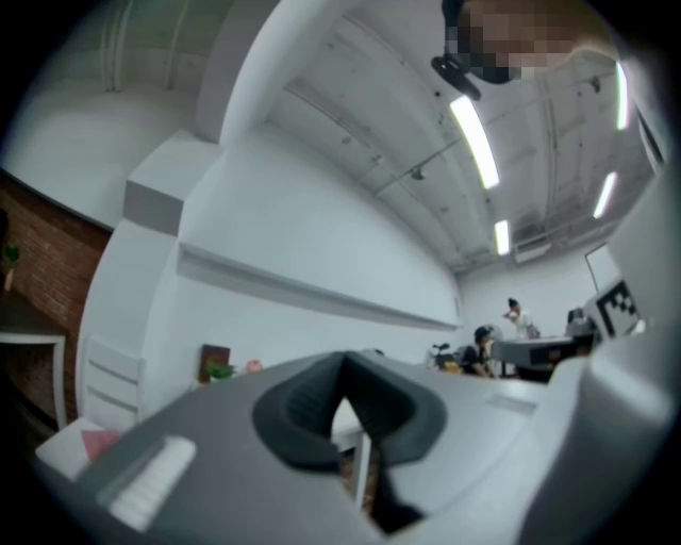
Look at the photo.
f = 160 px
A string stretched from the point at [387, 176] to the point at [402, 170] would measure 0.30 m.
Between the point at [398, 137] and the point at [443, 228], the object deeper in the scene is the point at [443, 228].
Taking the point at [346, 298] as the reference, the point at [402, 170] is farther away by 0.55 m.
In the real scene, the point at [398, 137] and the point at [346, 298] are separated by 1.96 m, point to point.
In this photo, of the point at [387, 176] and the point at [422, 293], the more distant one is the point at [422, 293].
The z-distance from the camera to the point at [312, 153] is 1.55 m.
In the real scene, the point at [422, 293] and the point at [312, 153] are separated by 2.33 m, point to point.
